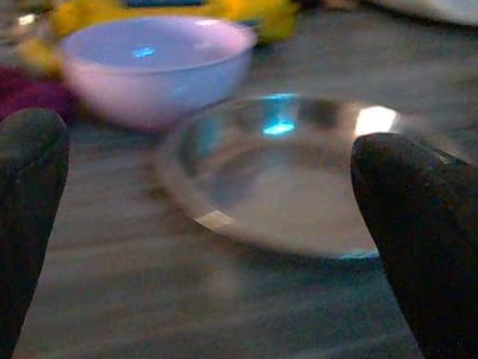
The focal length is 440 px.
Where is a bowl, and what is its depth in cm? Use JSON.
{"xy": [141, 73], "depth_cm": 27.5}
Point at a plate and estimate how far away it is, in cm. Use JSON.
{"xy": [256, 168], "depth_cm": 27.8}
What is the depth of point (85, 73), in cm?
29.0
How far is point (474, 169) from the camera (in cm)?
7.6
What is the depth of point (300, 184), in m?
0.264
